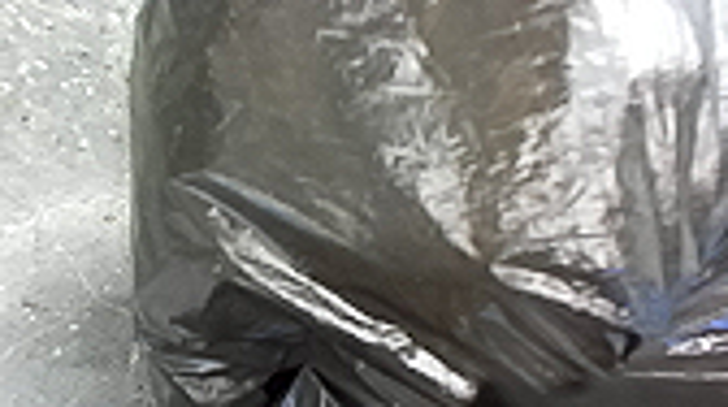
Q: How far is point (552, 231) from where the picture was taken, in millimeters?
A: 120 mm
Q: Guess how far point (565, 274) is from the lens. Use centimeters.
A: 12 cm
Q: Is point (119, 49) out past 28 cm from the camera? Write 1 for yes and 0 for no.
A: 0
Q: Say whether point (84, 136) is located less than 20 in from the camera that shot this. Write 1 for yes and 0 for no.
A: 1
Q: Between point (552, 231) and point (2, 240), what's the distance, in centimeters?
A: 22 cm
